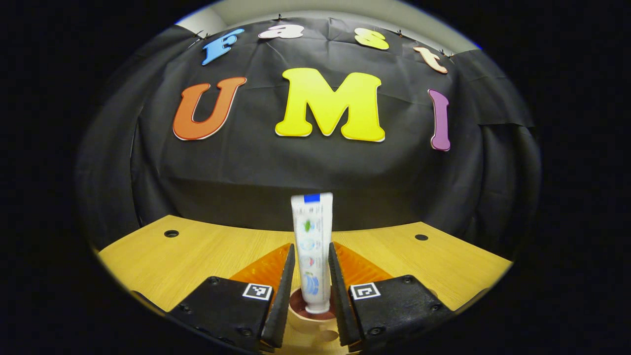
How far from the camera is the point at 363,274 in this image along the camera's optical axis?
79mm

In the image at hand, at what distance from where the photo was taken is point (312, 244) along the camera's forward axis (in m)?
0.12

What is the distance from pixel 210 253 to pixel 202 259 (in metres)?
0.03

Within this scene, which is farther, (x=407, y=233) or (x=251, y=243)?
(x=407, y=233)

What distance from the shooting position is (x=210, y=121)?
39.0cm

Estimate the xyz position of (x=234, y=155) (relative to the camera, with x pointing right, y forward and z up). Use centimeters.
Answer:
(-22.7, 41.1, 8.5)

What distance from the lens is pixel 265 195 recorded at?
0.44 m

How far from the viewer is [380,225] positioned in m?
0.50

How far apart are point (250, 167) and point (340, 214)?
1.033 feet

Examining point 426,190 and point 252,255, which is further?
point 426,190

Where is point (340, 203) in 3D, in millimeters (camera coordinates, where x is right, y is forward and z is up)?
(84, 468, -76)

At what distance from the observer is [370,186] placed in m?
0.47

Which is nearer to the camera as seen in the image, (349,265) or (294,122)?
(349,265)

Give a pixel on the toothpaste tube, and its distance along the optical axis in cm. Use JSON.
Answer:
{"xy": [313, 251], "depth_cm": 12.2}

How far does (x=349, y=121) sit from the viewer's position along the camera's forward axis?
17.10 inches

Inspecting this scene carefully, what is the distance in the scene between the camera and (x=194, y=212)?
41.8 centimetres

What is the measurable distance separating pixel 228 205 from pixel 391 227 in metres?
0.56

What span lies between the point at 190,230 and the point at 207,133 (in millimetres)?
345
